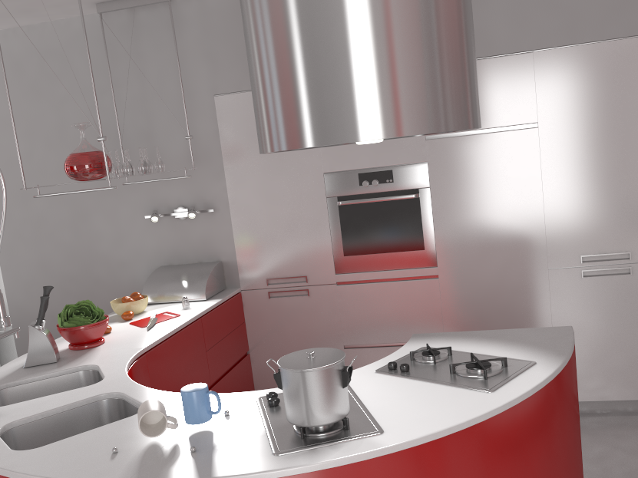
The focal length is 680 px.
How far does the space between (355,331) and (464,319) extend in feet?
2.10

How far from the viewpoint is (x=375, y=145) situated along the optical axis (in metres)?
3.83

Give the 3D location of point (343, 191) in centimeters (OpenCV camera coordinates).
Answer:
(14, -27, 391)

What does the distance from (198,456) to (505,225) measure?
2431 mm

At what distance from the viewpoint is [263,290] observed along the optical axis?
4.12 metres

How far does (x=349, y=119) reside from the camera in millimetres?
1677

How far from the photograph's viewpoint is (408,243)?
3868 mm

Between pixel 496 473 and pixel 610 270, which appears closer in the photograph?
pixel 496 473

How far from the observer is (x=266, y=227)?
4.06 m

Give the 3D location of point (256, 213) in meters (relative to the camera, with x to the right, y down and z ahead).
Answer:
(-0.37, -0.15, 4.06)

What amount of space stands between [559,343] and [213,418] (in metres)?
1.22

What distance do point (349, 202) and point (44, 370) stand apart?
1.83m

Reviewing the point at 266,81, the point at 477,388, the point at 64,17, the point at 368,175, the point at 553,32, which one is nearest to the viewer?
the point at 266,81

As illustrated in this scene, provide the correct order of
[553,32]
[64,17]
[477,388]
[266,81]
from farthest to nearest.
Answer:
[64,17] > [553,32] > [477,388] > [266,81]

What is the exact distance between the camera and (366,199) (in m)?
3.85

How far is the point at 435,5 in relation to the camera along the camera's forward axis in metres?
1.69

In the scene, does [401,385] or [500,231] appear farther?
[500,231]

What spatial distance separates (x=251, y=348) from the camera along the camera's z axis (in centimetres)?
420

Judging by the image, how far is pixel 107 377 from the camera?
8.60 ft

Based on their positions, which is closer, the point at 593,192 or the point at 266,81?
the point at 266,81

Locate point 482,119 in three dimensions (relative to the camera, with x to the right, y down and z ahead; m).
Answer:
(0.88, -0.65, 3.67)

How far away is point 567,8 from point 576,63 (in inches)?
11.0

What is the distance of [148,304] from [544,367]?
2520 mm
